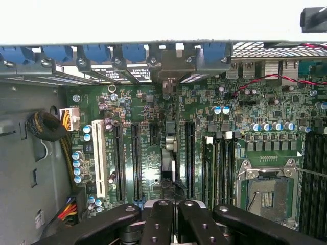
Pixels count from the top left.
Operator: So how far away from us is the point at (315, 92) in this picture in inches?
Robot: approx. 9.1 inches
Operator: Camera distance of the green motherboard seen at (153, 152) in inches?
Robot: approx. 9.2 inches
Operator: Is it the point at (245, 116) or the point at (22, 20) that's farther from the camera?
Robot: the point at (245, 116)
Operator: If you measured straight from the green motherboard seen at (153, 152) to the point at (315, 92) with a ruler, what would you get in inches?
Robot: approx. 7.9 inches
